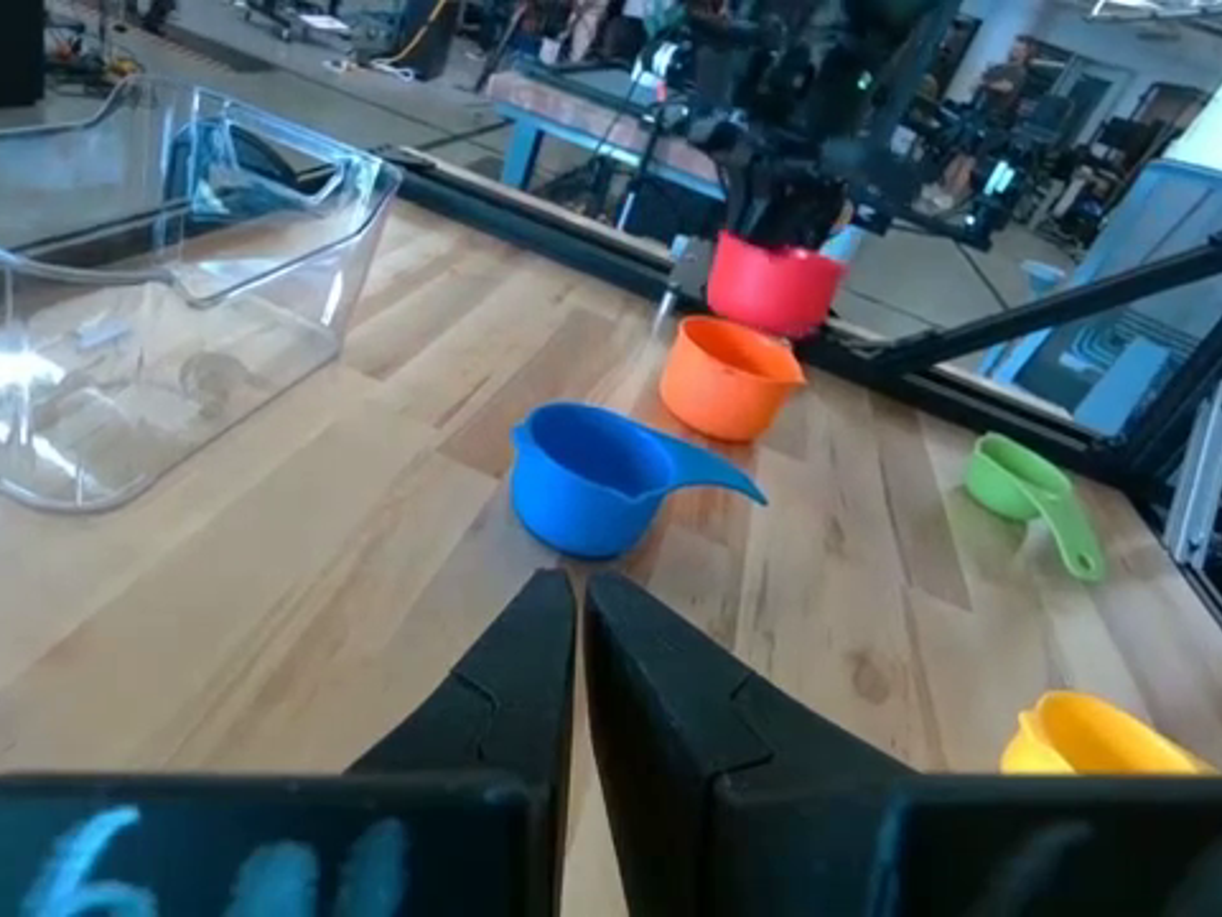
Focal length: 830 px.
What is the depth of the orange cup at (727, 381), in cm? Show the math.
True size ≈ 7.7 cm
Endpoints: (667, 359), (782, 402)
Size in the image = √((782 − 667)² + (402 − 359)²) = 123 px
Depth = focal length × true size ÷ size in the image = 830 × 7.7 ÷ 123 = 52.0 cm
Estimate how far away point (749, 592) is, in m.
0.413
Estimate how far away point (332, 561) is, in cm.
34.2
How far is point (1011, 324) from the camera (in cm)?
67.4
